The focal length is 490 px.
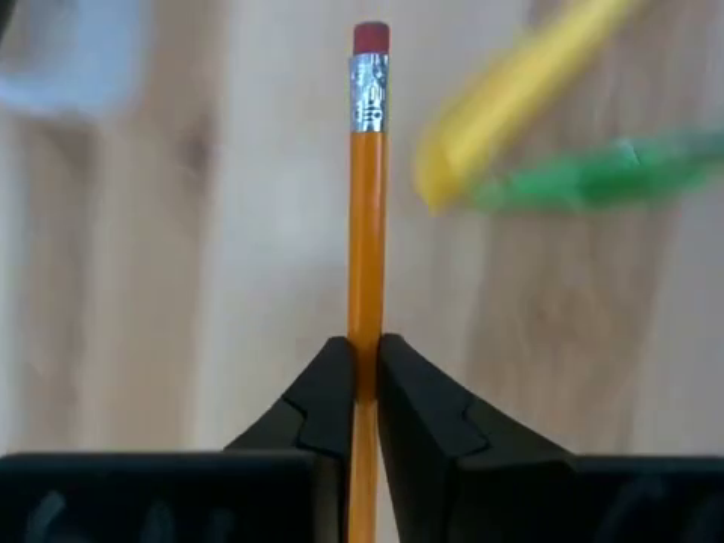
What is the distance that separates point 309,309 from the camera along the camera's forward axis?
157 millimetres

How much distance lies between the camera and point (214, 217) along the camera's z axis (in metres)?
0.159

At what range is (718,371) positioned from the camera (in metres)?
0.140

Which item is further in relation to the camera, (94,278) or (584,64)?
(94,278)

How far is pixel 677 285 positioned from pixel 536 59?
0.237ft

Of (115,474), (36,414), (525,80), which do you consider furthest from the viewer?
(36,414)

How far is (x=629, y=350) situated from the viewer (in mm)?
143

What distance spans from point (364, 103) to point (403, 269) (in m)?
0.065

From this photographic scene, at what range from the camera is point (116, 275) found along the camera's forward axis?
0.167 m

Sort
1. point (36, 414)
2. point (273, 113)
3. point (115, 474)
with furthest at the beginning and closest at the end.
1. point (36, 414)
2. point (273, 113)
3. point (115, 474)

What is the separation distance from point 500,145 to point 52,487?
132 mm

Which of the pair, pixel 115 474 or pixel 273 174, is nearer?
pixel 115 474

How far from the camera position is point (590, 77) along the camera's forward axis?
138 mm

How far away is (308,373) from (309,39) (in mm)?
110

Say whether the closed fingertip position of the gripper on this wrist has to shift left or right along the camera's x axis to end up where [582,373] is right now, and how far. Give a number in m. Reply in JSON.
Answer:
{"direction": "right", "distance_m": 0.062}

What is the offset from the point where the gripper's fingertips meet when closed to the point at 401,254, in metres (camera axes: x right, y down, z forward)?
(0.011, -0.025, 0.041)

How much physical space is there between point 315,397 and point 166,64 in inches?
5.27

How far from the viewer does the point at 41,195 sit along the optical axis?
16.9 centimetres

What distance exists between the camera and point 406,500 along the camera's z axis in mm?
78

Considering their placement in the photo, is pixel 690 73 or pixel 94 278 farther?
pixel 94 278

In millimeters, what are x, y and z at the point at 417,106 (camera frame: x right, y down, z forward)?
(16, -49, 146)

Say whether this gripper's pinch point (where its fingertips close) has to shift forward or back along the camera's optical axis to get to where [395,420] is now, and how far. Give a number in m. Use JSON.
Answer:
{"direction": "back", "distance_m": 0.028}

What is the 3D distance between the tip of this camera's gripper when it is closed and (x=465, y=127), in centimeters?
7.1

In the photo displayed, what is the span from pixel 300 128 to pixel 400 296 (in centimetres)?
6.1

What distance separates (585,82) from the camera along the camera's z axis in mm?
138

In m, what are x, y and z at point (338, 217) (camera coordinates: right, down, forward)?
(-0.008, -0.017, 0.153)

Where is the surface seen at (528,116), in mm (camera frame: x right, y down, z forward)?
(45, -42, 137)
